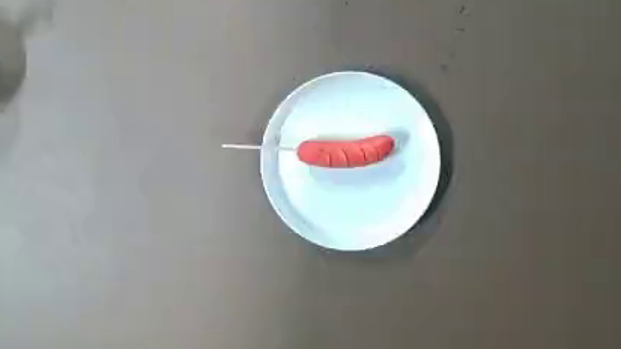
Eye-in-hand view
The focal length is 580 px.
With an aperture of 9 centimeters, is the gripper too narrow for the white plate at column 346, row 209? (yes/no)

Yes

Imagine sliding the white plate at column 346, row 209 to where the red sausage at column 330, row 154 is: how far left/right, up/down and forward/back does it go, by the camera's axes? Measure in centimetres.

Left 1.7 centimeters, then up 5.8 centimeters, then back 3.3 centimeters

